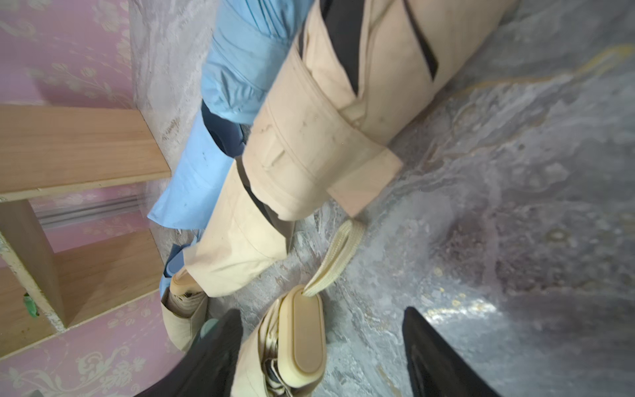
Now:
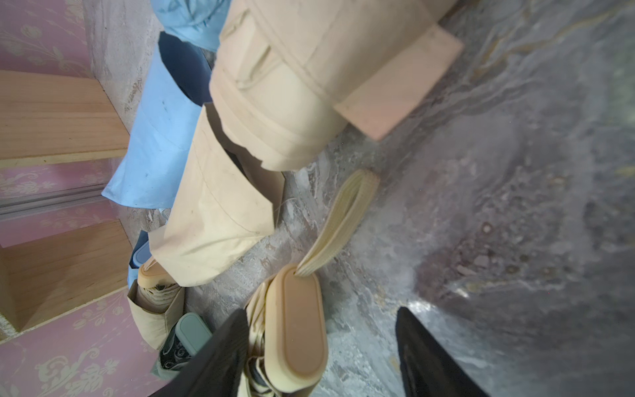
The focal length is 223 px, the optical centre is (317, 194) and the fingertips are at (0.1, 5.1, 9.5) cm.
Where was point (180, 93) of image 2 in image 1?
[217, 148]
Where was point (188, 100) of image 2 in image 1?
[222, 153]
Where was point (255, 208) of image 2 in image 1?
[272, 240]
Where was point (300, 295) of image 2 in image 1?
[306, 309]
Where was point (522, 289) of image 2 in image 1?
[463, 317]
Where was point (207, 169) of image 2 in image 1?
[236, 208]
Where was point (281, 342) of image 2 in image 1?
[290, 347]
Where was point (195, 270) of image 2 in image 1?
[222, 284]
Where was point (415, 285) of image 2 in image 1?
[393, 308]
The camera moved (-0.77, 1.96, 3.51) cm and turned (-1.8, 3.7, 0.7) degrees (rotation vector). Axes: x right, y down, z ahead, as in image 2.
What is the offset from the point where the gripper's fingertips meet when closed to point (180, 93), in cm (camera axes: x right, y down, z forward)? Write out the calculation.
In image 1: (217, 148)
Lens distortion: small
With the camera's turn undone = (217, 148) rotated by (1.8, -3.7, -0.7) degrees = (198, 140)
Disparity in y = 140 - 93 = 47 px
Pixels from centre = 140 - 194 = -54 px
Depth = (focal length * move down - pixels from centre * move ahead) / disparity = (223 * 1.96 - (-54) * 3.51) / 47 = (437.08 - (-189.54)) / 47 = 626.62 / 47 = 13.3 cm
Right of the camera: about -8.2 cm
Down from the camera: about -5.6 cm
Offset = (right, down, depth) - fingertips = (-8.2, -5.6, 13.3) - (0.1, 5.1, 9.5) = (-8.3, -10.7, 3.8) cm
Would closing now pinch that exact spot? no
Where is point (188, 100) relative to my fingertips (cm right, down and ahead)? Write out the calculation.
In image 1: (222, 153)
Lens distortion: small, but non-square pixels can throw off triangulation
Depth by eye: about 14.1 cm
Right of the camera: about -8.2 cm
Down from the camera: about -5.6 cm
Offset = (right, down, depth) - fingertips = (-8.2, -5.6, 14.1) - (0.1, 5.1, 9.5) = (-8.3, -10.7, 4.6) cm
Would closing now pinch that exact spot? no
